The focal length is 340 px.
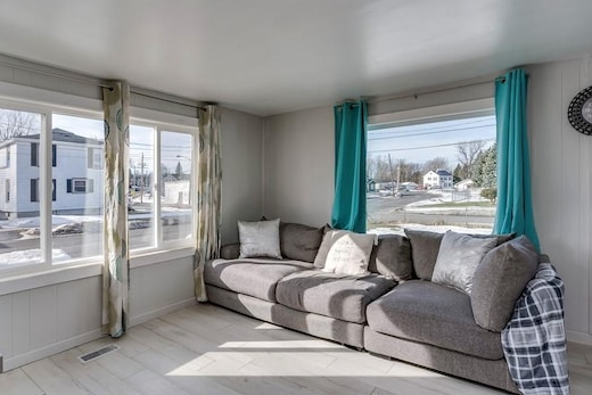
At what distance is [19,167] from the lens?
2.52m

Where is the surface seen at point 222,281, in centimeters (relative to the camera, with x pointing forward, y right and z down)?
(362, -80, 90)

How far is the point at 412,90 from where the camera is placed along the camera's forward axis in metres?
3.62

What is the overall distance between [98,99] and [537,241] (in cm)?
407

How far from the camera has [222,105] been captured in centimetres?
408

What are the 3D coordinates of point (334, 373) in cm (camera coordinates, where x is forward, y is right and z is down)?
(251, 27, 127)

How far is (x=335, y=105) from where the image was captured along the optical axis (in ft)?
13.4

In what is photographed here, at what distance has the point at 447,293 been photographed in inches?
109

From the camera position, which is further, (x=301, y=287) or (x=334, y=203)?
(x=334, y=203)

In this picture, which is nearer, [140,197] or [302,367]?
[302,367]

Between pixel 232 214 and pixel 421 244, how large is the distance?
90.9 inches

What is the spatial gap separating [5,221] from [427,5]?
3.31 m

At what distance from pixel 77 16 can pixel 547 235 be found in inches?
152

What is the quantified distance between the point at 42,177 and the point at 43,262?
2.34 feet

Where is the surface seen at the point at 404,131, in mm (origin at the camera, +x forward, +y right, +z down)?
(3825, 1202, -744)

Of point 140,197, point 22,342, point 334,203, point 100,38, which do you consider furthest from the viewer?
point 334,203

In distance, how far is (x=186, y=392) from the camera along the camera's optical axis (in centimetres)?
223

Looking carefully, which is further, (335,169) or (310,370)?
(335,169)

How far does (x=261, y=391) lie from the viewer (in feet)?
7.46

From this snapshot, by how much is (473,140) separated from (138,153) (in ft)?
11.1

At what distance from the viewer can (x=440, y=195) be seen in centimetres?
361

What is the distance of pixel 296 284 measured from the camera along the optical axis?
3148 mm

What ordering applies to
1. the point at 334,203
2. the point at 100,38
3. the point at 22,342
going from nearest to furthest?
the point at 100,38
the point at 22,342
the point at 334,203
